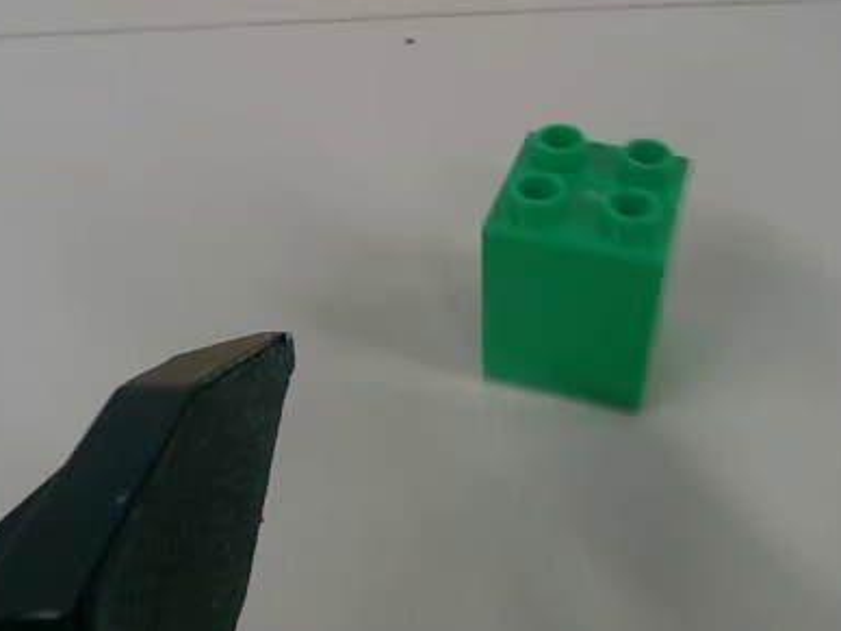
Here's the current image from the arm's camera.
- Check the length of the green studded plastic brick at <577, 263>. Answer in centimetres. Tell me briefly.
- Lengthwise, the green studded plastic brick at <577, 263> comes in at around 4.9 cm.
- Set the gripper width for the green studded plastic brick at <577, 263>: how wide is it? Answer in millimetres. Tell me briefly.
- The green studded plastic brick at <577, 263> has a width of 33 mm.
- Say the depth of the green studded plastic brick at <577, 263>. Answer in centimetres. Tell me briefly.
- In camera coordinates, the green studded plastic brick at <577, 263> has a depth of 14.9 cm.
